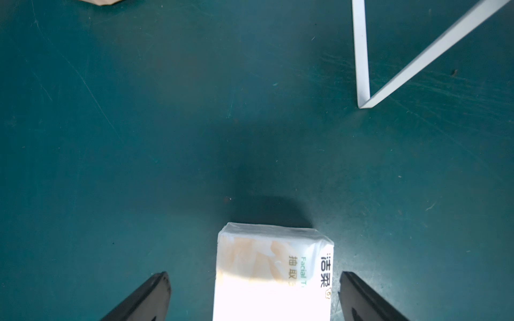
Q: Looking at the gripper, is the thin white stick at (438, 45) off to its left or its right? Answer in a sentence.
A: The side of the gripper that the thin white stick at (438, 45) is on is the right.
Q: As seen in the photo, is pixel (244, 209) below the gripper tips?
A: No.
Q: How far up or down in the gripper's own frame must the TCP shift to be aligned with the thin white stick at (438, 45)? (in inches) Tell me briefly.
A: The gripper should go 3.9 in up.
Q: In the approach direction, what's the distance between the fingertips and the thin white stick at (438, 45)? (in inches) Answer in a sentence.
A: Projected onto the approach axis, the distance from the fingertips to the thin white stick at (438, 45) comes to 1.8 in.
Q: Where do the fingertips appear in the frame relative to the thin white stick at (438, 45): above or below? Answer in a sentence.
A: The fingertips appear below the thin white stick at (438, 45) in the frame.
